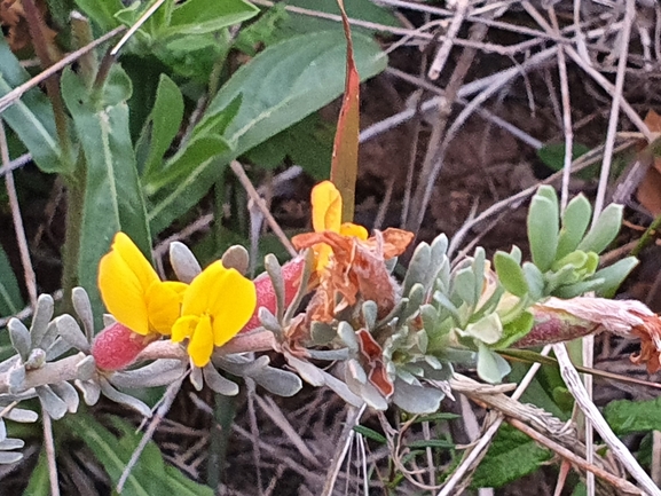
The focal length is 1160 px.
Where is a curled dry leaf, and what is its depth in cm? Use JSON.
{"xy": [355, 270], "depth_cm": 12.8}
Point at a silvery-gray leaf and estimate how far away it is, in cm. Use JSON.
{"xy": [150, 375], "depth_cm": 14.9}
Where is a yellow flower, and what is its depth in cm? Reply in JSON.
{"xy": [138, 290], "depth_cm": 13.1}
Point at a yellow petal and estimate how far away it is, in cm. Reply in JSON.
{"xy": [123, 292], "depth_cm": 12.9}
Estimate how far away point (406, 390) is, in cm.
13.8
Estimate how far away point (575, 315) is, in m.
0.128
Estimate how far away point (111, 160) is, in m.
0.205
